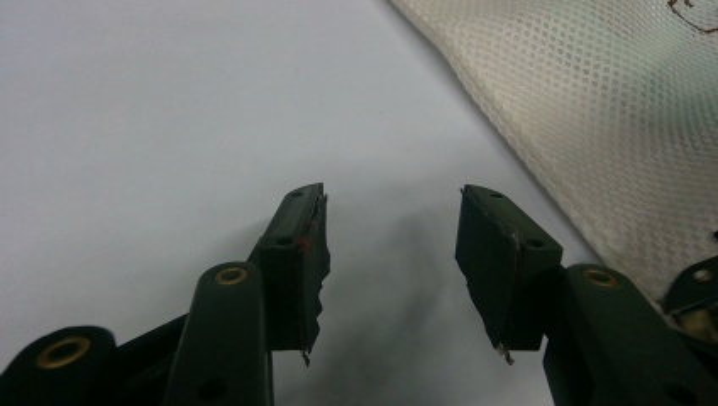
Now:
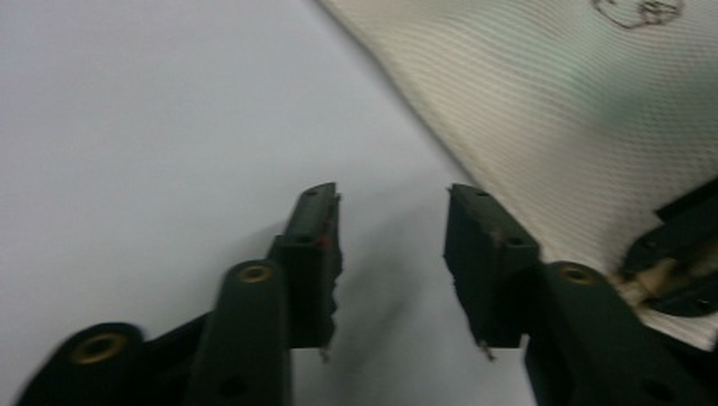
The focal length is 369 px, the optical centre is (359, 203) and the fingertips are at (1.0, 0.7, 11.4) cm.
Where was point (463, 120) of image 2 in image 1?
[528, 118]
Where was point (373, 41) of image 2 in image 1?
[438, 34]
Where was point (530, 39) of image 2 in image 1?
[602, 39]
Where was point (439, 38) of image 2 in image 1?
[507, 33]
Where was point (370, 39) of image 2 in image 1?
[434, 32]
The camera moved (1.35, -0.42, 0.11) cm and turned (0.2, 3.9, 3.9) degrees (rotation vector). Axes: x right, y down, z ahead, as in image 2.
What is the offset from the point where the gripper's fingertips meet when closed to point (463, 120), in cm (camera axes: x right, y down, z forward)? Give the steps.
Match in image 1: (528, 118)
Lens distortion: small
Corrected for the turn = (528, 118) rotated by (-0.2, -3.9, -3.9) degrees = (493, 112)
Parallax in x = 493 - 463 = 30 px
Pixels from centre = 493 - 359 = 134 px
Depth = (focal length * move right - pixels from centre * move ahead) / parallax = (369 * 1.35 - 134 * 0.11) / 30 = (498.15 - 14.74) / 30 = 483.41 / 30 = 16.1 cm
Right of the camera = (x - centre x) * depth / focal length = (463 - 359) * 16.1 / 369 = 4.5 cm
Down from the camera = (y - centre y) * depth / focal length = (120 - 203) * 16.1 / 369 = -3.6 cm
From the fingertips = (right, down, depth) - fingertips = (4.5, -3.6, 16.1) - (1.0, 0.7, 11.4) = (3.5, -4.3, 4.7) cm
Would the fingertips close on that exact spot? no
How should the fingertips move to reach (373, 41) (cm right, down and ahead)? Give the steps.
Match in image 1: (438, 34)
Lens distortion: small
Corrected for the turn = (438, 34) rotated by (-0.2, -3.9, -3.9) degrees = (401, 33)
Parallax in x = 401 - 373 = 28 px
Pixels from centre = 401 - 359 = 42 px
Depth = (focal length * move right - pixels from centre * move ahead) / parallax = (369 * 1.35 - 42 * 0.11) / 28 = (498.15 - 4.62) / 28 = 493.53 / 28 = 17.6 cm
Right of the camera = (x - centre x) * depth / focal length = (373 - 359) * 17.6 / 369 = 0.7 cm
Down from the camera = (y - centre y) * depth / focal length = (41 - 203) * 17.6 / 369 = -7.7 cm
From the fingertips = (right, down, depth) - fingertips = (0.7, -7.7, 17.6) - (1.0, 0.7, 11.4) = (-0.3, -8.4, 6.2) cm
Would the fingertips close on that exact spot? no
